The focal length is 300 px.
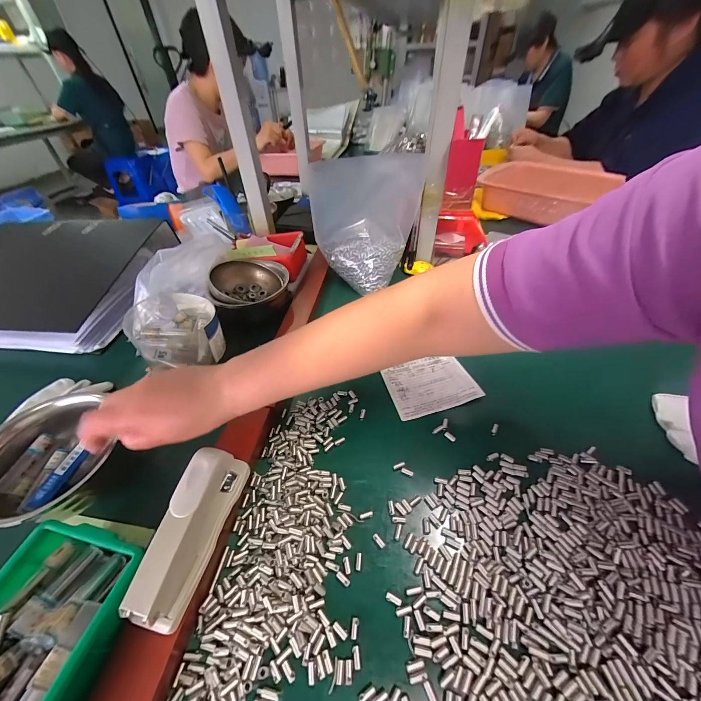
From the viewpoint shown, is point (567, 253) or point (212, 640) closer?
point (567, 253)

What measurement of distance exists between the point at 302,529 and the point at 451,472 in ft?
0.516

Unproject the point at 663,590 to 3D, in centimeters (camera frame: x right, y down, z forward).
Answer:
(24.5, 18.8, 23.5)

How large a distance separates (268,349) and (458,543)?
242mm

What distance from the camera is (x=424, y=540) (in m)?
0.271

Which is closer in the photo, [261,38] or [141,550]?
[141,550]

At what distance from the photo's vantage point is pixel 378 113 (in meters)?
1.249

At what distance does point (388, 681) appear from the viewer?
0.211 metres

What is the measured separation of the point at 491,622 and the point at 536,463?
152 mm

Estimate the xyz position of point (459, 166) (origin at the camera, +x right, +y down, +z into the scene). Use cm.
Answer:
(16.0, -27.0, 44.1)

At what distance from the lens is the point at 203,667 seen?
21.7 centimetres

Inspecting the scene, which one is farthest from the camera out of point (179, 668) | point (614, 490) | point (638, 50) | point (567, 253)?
point (638, 50)

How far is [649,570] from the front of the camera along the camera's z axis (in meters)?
0.243

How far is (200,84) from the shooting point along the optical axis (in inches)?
42.24

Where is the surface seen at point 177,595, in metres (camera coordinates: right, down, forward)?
(-0.129, 0.183, 0.224)

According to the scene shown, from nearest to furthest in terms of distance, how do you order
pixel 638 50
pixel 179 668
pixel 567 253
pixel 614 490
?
pixel 567 253 → pixel 179 668 → pixel 614 490 → pixel 638 50

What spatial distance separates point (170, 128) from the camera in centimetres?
109.2

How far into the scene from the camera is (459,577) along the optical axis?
24.9 centimetres

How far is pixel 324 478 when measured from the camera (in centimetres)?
31.1

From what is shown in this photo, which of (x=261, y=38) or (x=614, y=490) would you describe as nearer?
(x=614, y=490)

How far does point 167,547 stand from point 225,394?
115 mm

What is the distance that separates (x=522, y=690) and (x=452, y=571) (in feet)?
0.240

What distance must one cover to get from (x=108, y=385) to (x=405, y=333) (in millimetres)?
403
